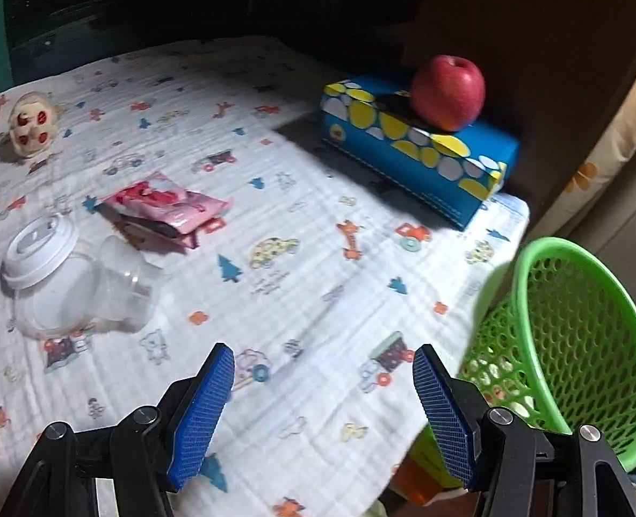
1. In this photo, does the green basket seen at (585, 347) lie less than 70 centimeters from the point the shot was taken from? True or false?
True.
2. Along the viewing direction, how far away is the patterned bench cloth seen at (268, 261) (centimetres)? Digits only.
28.7
3. Which sits closer to the camera, point (305, 218) or point (94, 278), in this frame?
point (94, 278)
4. What is the depth value of point (160, 175) (centimetres)? Digits only.
32.7
